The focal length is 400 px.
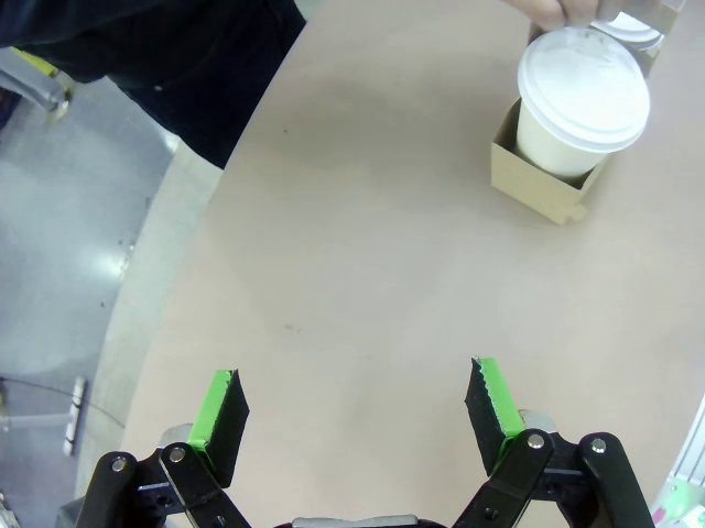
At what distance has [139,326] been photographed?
67.51 inches

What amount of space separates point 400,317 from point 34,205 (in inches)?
114.46

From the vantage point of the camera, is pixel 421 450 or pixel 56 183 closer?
pixel 421 450

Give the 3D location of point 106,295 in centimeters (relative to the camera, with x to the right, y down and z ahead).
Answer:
(-124.0, 12.9, 175.0)

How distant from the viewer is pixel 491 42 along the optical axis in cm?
40.2

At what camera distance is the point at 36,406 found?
6.183 feet

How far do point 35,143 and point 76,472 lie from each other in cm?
237.4

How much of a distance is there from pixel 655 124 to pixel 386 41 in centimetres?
34.0

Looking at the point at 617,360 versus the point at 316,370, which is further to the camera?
the point at 316,370

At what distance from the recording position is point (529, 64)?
208 millimetres

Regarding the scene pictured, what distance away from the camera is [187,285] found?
0.47m

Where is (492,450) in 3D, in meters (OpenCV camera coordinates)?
(0.041, 0.053, 0.103)

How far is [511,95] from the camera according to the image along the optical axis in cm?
38.5

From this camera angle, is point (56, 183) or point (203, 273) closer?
point (203, 273)

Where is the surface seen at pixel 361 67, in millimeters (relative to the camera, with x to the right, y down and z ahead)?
(12, -248, 446)

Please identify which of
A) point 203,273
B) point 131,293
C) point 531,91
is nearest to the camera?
point 531,91

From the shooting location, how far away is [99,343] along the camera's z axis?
5.756ft

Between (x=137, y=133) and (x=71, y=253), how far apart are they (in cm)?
78.5

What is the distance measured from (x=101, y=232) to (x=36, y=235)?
820 millimetres

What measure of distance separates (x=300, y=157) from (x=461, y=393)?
0.31m

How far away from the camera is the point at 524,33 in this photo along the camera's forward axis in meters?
0.39

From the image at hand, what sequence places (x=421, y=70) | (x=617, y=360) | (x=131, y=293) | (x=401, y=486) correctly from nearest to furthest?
(x=617, y=360) → (x=401, y=486) → (x=421, y=70) → (x=131, y=293)

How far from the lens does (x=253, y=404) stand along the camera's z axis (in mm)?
415
